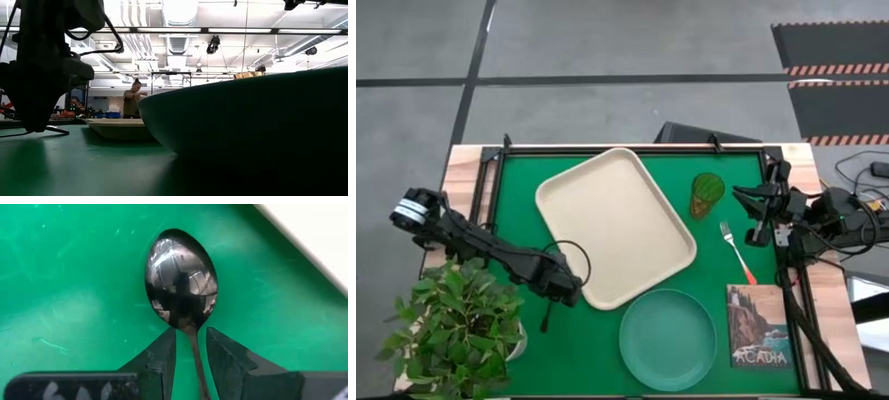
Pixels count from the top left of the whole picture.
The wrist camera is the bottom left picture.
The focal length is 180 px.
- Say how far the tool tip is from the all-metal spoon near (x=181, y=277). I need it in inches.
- About 1.4 inches.
